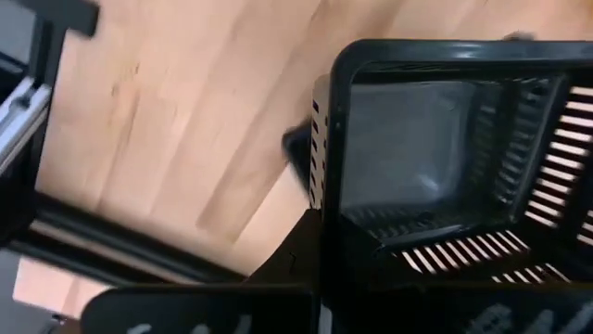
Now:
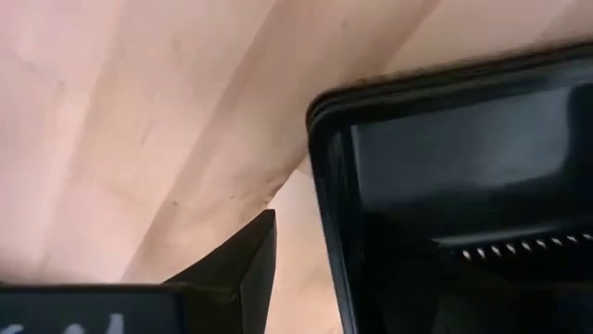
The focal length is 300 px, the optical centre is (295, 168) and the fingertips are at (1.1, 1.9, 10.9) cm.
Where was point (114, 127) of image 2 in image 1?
[200, 132]
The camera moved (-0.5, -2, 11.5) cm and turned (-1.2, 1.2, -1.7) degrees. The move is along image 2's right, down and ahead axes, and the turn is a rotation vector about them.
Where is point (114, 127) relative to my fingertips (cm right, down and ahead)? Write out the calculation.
Match in image 1: (200, 132)
Lens distortion: small
With the camera's turn undone = (200, 132) rotated by (1.2, -1.2, 1.7) degrees = (194, 122)
Disparity in x = 194 − 114 = 80 px
Pixels from centre = 194 − 295 = -101 px
Depth = (focal length × move right − pixels from centre × move ahead) / disparity = (300 × (-0.5) − (-101) × 11.5) / 80 = (-150 − (-1161.5)) / 80 = 1011.5 / 80 = 12.6 cm
Right of the camera = (x − centre x) × depth / focal length = (114 − 295) × 12.6 / 300 = -7.6 cm
Down from the camera = (y − centre y) × depth / focal length = (127 − 168) × 12.6 / 300 = -1.7 cm
Offset = (right, down, depth) − fingertips = (-7.6, -1.7, 12.6) − (1.1, 1.9, 10.9) = (-8.7, -3.6, 1.7) cm
Between the fingers? no
